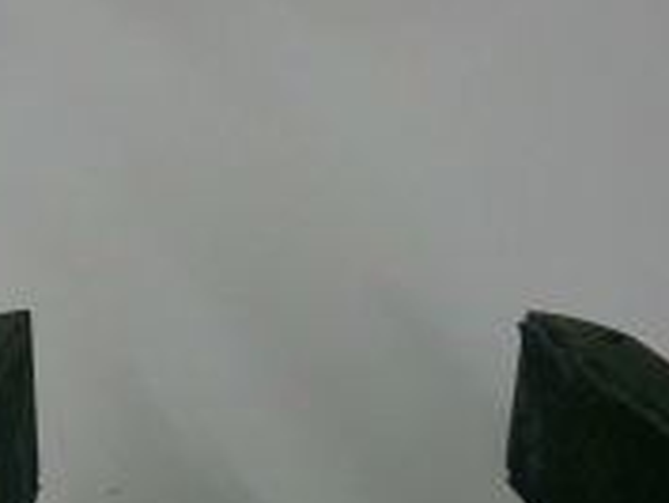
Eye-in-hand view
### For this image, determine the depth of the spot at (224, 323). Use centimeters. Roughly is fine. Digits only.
16

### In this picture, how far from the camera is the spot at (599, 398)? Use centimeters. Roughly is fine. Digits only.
9

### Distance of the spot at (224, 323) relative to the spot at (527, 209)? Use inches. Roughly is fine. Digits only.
3

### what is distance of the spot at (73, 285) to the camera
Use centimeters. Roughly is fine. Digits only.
16

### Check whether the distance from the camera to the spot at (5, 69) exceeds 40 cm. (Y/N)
N.

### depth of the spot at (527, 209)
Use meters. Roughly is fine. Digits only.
0.19

